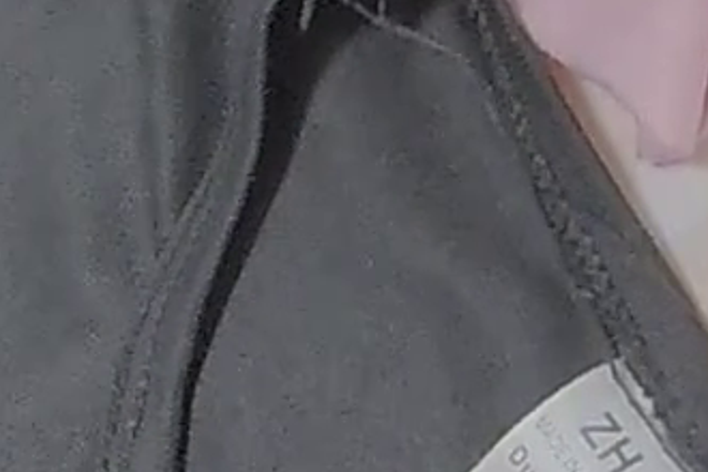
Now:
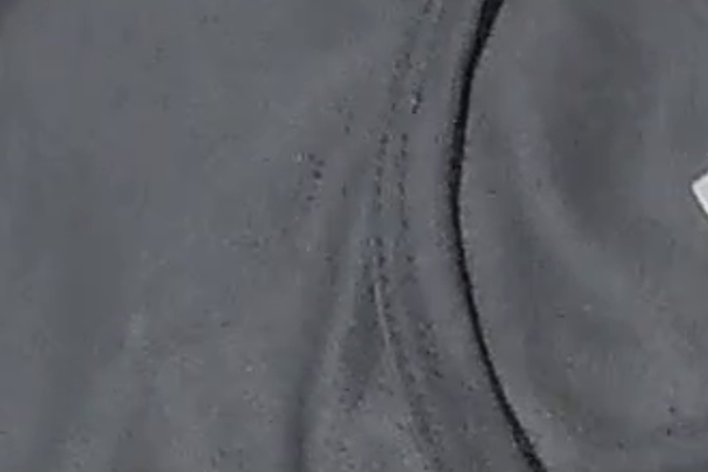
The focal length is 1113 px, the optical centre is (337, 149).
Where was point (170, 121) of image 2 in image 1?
out of view
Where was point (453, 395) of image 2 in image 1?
out of view
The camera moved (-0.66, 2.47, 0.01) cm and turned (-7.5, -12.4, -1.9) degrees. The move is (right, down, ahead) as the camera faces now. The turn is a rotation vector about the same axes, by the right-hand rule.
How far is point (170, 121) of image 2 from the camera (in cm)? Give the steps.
Same point in image 1: out of view, so can't triangulate
Depth by eye ~ 20.5 cm
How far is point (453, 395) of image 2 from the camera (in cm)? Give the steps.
Same point in image 1: out of view, so can't triangulate
Depth by eye ~ 14.1 cm
